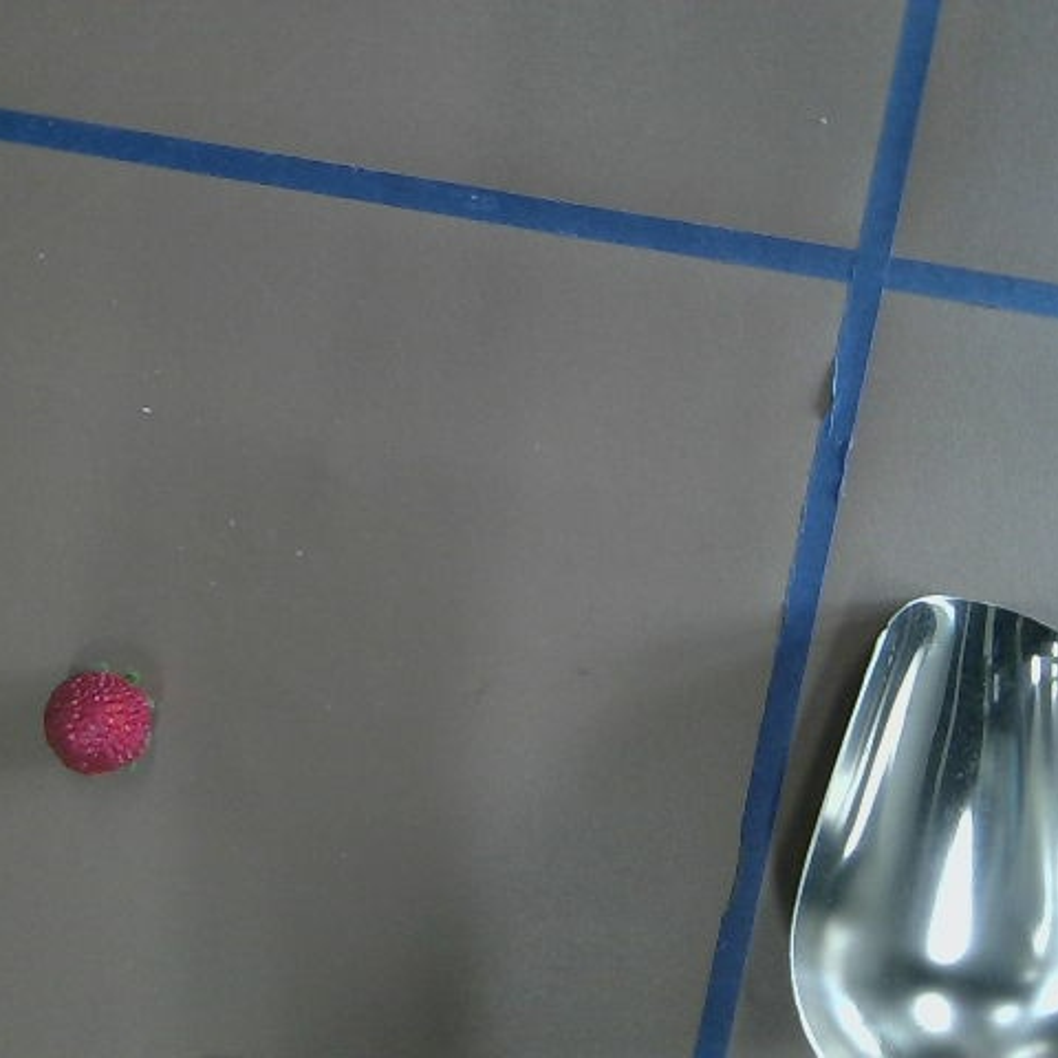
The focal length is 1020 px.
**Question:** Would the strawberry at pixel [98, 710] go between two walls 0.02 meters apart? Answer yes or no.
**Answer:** no

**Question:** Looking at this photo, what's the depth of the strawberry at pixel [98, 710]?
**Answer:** I'd say 30.6 centimeters.

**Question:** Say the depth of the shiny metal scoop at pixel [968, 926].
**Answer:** Estimated at 30.2 centimeters.

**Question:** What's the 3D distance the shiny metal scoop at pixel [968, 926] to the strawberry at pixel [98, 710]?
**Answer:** It's about 26.8 centimeters.

